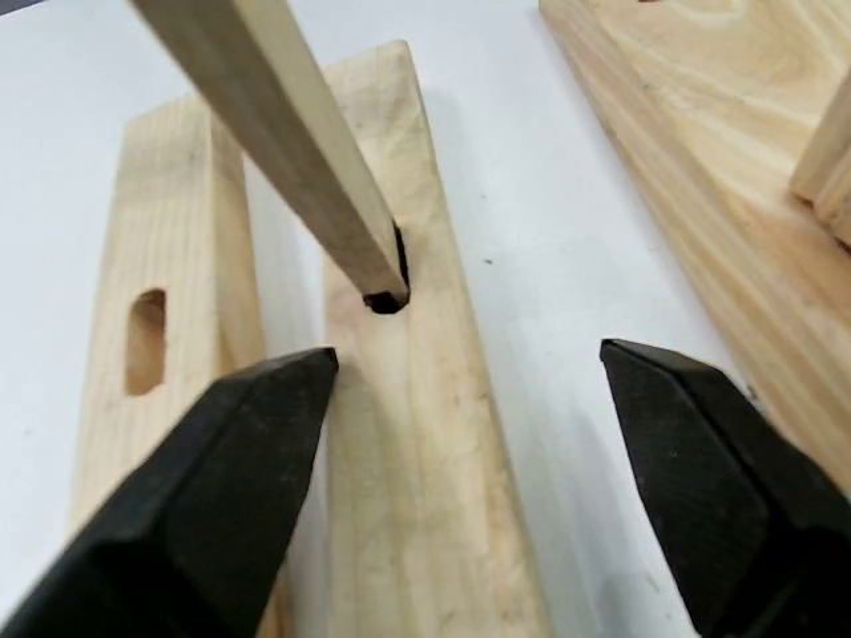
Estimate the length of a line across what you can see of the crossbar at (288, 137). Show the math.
True span: about 1.7 cm
Edge pixels: (255, 162), (335, 102)
Span in the image = sqrt((335 - 255)^2 + (162 - 102)^2) = 100 px
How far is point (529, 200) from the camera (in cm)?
15.2
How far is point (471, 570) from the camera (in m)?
0.078
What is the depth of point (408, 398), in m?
0.095
